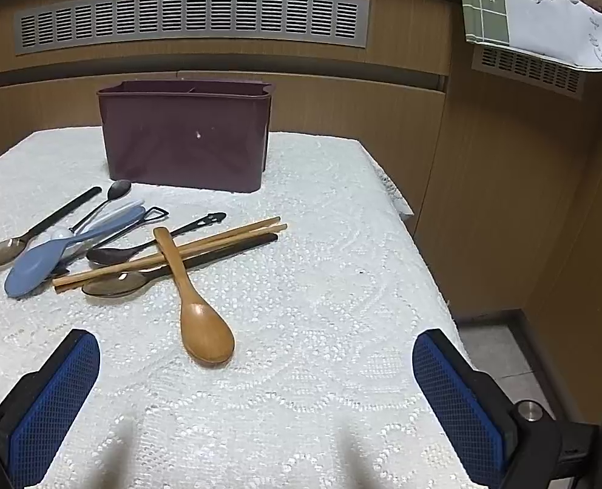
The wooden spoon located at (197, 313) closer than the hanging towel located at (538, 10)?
Yes.
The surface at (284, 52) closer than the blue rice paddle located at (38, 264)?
No.
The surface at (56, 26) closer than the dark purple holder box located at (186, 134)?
No.
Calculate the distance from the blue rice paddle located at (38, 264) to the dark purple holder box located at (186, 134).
~19.6 cm.
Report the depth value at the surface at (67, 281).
~23.8 cm.
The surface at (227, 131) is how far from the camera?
~35.3 cm.
